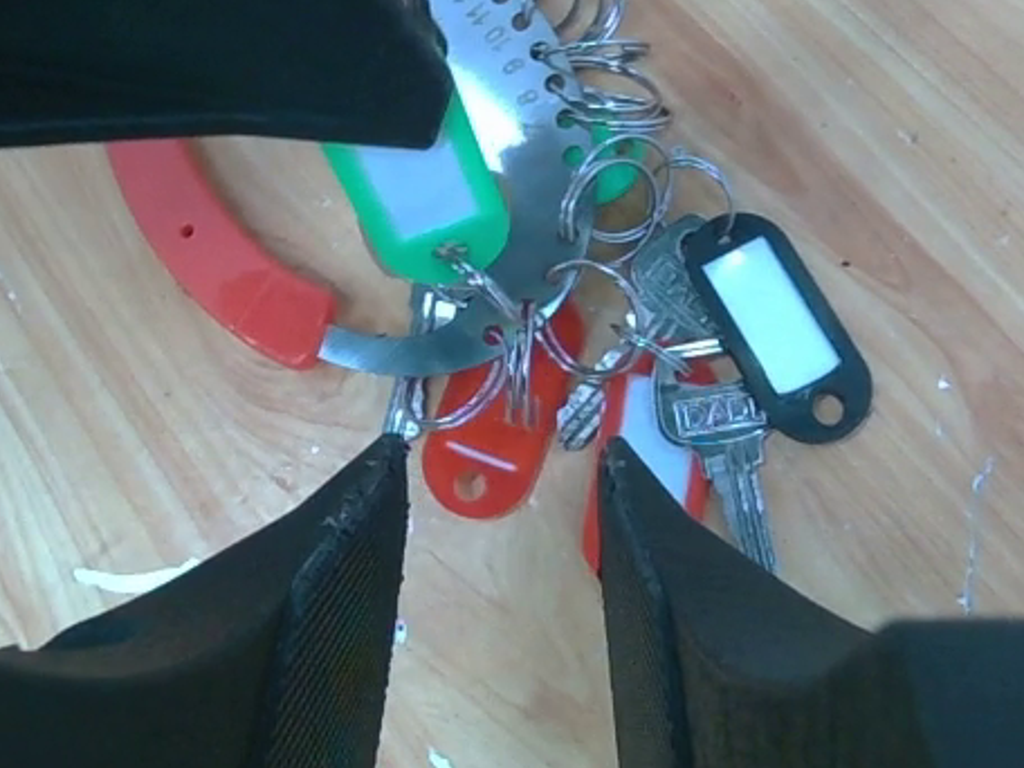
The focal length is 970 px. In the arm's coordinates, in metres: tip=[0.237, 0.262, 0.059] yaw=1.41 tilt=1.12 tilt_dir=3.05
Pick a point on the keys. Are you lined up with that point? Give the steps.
Keys: pixel (719, 427)
Where the gripper would land if lowered vertically: (539, 483)
Gap right in the picture ≈ 0.035 m
Gap up in the picture ≈ 0.010 m
Picture right, in the arm's axes = (cos(yaw), sin(yaw)) = (cos(1.41), sin(1.41)) = (0.160, 0.987)
Picture up, in the arm's axes = (-sin(yaw), cos(yaw)) = (-0.987, 0.160)
Move = gap right × picture right + gap up × picture up = 0.035 × (0.160, 0.987) + 0.010 × (-0.987, 0.160) = (-0.004, 0.036) m
New position = tip + move = (0.237, 0.262) + (-0.004, 0.036) = (0.233, 0.298) m
Length of the move = √((-0.004)² + 0.036²) = 0.036 m
Lined up (within 0.02 m)? 0.036 ≥ 0.02, so no
